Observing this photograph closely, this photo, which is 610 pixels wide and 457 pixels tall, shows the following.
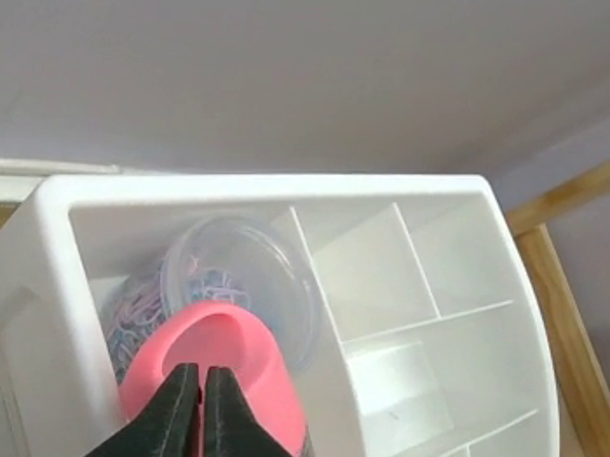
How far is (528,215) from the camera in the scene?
0.763 meters

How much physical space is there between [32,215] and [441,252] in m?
0.217

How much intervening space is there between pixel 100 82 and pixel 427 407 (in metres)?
0.281

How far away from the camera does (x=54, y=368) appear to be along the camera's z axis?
0.589ft

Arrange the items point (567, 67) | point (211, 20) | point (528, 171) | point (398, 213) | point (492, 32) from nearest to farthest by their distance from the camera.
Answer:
point (398, 213) < point (211, 20) < point (492, 32) < point (567, 67) < point (528, 171)

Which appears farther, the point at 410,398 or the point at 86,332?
the point at 410,398

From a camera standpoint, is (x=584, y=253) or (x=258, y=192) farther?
(x=584, y=253)

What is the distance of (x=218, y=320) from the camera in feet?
0.553

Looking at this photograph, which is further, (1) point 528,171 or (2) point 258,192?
(1) point 528,171

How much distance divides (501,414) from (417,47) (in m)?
0.300

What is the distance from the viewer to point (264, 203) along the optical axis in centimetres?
23.6

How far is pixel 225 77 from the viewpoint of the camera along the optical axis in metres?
0.483

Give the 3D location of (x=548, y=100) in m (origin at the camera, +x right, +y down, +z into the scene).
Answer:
(0.242, -0.127, 0.730)

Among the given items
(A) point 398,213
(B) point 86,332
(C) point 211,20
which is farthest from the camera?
(C) point 211,20

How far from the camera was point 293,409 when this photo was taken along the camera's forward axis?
170mm

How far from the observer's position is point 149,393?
0.515 feet

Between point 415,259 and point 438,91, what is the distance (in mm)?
348

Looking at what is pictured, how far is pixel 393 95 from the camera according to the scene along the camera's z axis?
0.596 metres

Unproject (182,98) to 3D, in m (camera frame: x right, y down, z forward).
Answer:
(-0.088, -0.091, 0.487)

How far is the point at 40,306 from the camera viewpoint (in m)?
0.183

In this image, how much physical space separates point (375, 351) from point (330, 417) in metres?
0.092

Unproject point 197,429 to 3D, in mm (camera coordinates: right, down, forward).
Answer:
(-20, 38, 124)

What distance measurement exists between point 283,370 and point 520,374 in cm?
20.7
